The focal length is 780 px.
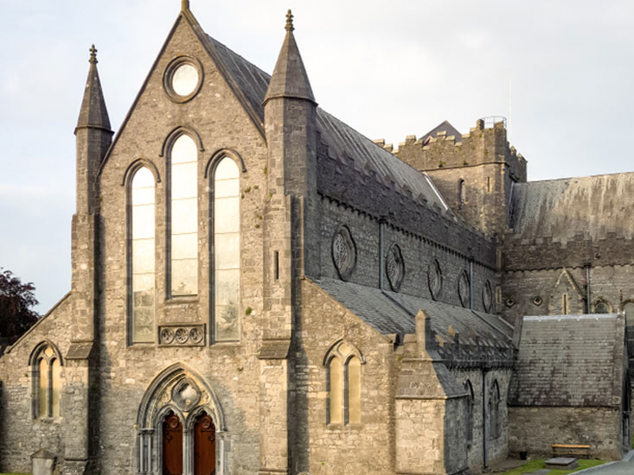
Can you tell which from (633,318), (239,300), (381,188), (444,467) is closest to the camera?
(444,467)

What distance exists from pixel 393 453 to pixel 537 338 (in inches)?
610

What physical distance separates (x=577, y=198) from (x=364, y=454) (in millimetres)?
30183

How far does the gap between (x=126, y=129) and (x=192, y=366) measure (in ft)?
28.8

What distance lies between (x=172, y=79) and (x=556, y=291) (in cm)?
2547

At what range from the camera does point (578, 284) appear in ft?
143

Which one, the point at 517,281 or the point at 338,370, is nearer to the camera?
the point at 338,370

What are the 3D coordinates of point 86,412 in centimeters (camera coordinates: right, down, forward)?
(-770, 586, 2598)

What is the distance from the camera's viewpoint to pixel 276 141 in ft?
81.8

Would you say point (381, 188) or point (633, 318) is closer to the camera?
point (381, 188)

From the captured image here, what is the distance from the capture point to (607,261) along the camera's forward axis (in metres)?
43.1

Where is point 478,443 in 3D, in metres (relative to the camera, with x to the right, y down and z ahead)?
(5.93, 7.56, 28.24)

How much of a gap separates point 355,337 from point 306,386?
2.21 metres

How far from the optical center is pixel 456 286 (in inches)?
1508

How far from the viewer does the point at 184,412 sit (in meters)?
25.4

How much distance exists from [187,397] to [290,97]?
10295mm

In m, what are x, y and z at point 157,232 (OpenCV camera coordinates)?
(-5.45, -0.16, 26.88)

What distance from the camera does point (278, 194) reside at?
80.8 feet

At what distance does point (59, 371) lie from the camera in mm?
27792

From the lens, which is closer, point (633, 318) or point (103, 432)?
point (103, 432)

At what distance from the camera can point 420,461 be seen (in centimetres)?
2172

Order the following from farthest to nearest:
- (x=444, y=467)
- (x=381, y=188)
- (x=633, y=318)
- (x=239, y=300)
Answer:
(x=633, y=318) > (x=381, y=188) > (x=239, y=300) > (x=444, y=467)

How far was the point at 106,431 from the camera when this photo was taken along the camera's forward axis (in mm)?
26254
